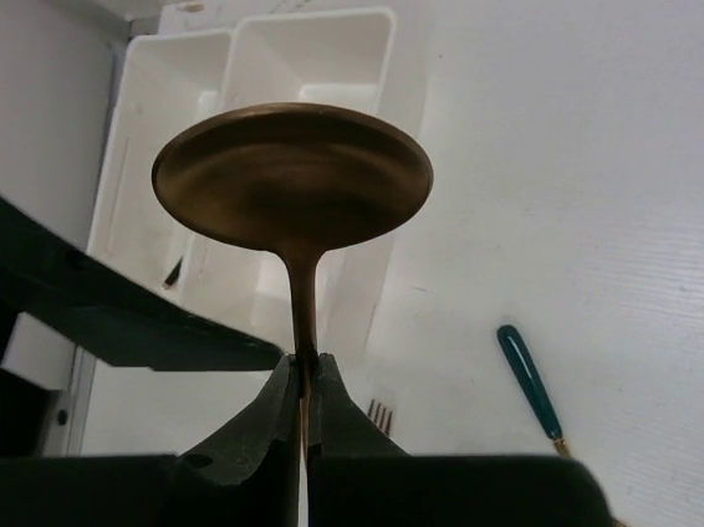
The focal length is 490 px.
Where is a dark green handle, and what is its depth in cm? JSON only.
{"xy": [509, 338], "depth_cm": 34.7}
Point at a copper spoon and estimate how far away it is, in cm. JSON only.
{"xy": [296, 180], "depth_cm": 10.5}
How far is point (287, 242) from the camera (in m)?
0.117
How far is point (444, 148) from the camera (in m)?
0.393
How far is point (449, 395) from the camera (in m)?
0.378
